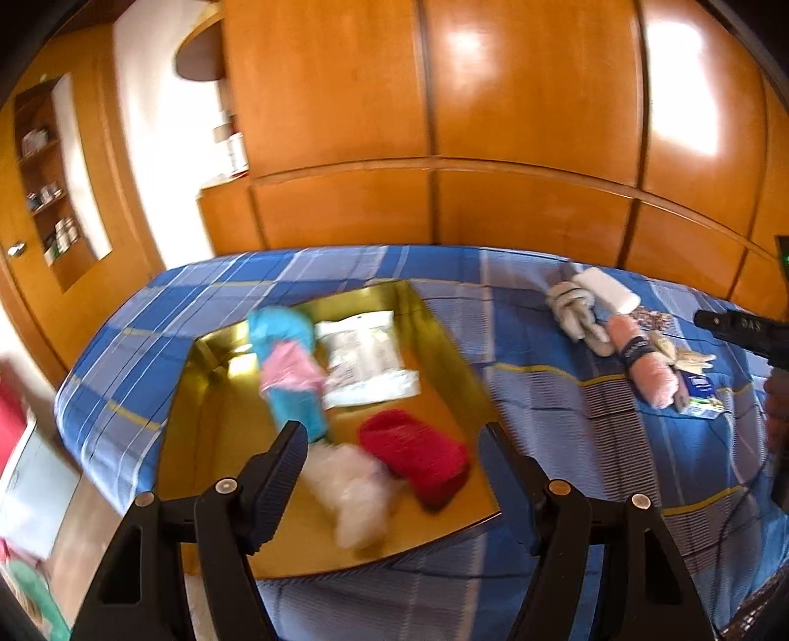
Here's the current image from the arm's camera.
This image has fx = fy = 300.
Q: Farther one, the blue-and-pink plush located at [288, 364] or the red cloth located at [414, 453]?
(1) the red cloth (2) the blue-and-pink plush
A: 2
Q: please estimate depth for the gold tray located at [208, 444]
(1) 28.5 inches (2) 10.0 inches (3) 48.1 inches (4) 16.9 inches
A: 2
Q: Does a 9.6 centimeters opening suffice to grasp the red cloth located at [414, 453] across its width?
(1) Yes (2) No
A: 1
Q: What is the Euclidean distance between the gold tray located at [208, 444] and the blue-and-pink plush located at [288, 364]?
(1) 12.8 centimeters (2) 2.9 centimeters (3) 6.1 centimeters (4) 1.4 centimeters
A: 1
